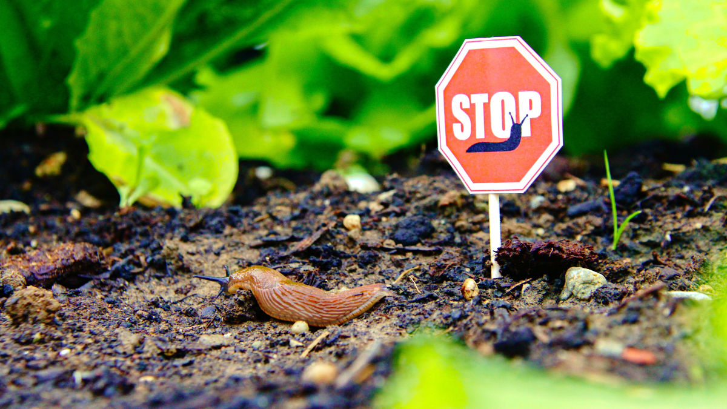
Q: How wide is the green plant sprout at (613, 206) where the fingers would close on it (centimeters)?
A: 1.1cm
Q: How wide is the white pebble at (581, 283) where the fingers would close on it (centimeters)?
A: 1.4cm
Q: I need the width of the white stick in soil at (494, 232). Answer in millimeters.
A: 3mm
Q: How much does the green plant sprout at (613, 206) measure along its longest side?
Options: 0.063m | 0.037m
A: 0.037m
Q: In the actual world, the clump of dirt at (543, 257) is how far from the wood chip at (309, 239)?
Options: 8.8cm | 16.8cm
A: 8.8cm
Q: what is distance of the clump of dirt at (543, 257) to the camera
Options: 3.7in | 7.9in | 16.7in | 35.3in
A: 7.9in
